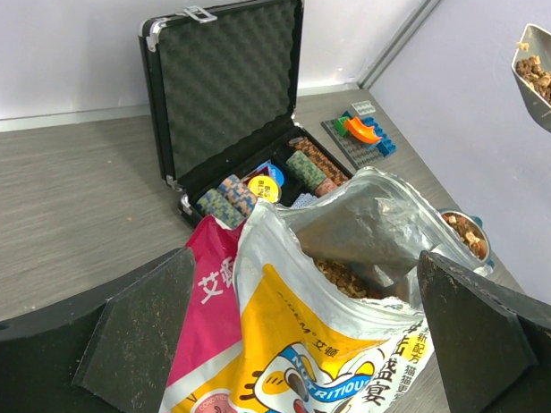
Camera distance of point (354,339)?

about 8.9 in

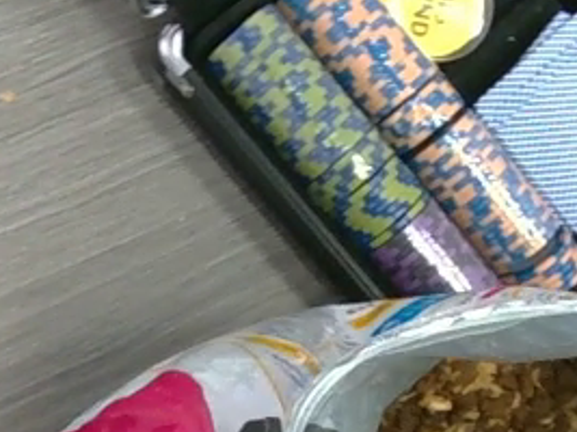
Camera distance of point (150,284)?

about 15.7 in

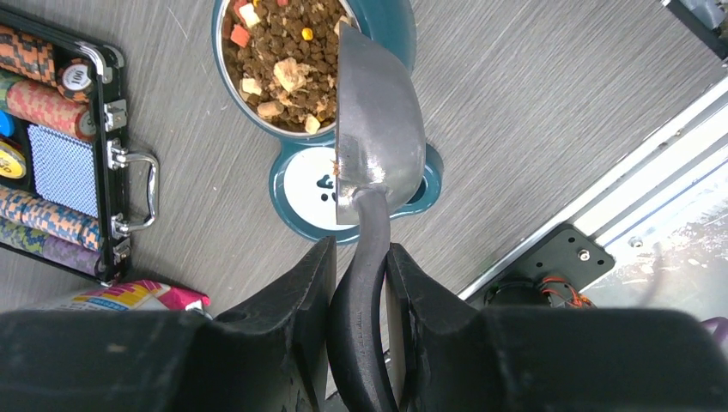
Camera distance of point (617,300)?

about 15.4 in

